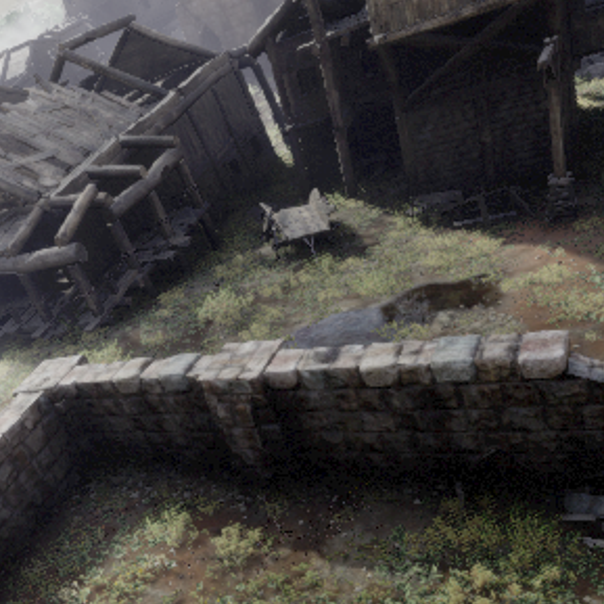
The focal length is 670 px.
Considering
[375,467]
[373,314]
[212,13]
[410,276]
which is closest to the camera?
[375,467]

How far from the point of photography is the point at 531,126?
24268 millimetres

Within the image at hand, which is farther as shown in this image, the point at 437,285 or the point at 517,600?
the point at 437,285

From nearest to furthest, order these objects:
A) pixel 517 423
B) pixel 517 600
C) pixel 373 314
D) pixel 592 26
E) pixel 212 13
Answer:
1. pixel 517 600
2. pixel 517 423
3. pixel 373 314
4. pixel 592 26
5. pixel 212 13

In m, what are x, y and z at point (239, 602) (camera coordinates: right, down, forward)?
(-0.99, 4.81, 9.99)

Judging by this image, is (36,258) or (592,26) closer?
(36,258)

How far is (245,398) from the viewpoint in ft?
39.0

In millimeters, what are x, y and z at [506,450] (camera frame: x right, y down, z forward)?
(3289, 2468, 11071)

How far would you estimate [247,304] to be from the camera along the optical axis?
20548mm

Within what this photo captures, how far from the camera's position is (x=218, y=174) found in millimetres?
31332

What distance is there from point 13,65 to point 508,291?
167 ft

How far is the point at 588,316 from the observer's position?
1592cm

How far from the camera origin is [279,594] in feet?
32.8

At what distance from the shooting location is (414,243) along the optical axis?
22.3 m

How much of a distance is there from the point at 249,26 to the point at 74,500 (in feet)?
150

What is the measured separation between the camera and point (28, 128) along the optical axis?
26.0 meters

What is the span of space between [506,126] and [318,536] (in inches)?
690

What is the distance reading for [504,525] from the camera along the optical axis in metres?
10.6

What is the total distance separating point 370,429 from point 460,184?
15.8m

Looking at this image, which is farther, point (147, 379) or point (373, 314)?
point (373, 314)

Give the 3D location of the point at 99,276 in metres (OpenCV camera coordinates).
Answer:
(-7.33, -0.83, 23.94)

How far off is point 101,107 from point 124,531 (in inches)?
814

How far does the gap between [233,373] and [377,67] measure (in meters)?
23.1
